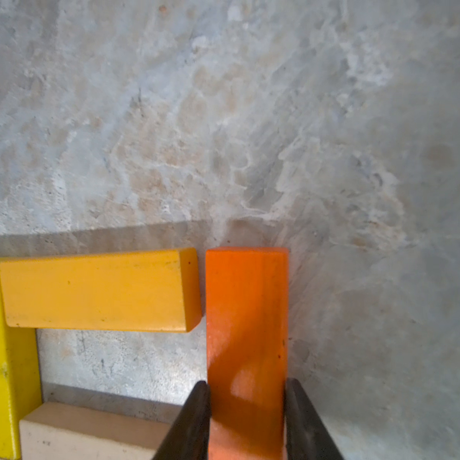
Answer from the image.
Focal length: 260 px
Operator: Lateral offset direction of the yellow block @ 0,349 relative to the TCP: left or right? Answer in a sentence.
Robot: For alignment with the yellow block @ 0,349, the direction of travel is left.
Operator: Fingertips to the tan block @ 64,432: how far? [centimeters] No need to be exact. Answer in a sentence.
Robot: The gap between the jaw tips and the tan block @ 64,432 is about 9 cm.
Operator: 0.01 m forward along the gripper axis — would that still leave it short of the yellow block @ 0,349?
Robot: yes
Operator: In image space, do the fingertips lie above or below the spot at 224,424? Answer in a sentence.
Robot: In the photo, the fingertips are above the spot at 224,424.
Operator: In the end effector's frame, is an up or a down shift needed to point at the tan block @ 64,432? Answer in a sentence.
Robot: In the tool frame, the vertical direction toward the tan block @ 64,432 is down.
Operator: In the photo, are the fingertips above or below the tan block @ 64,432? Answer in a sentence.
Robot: In the photo, the fingertips are above the tan block @ 64,432.
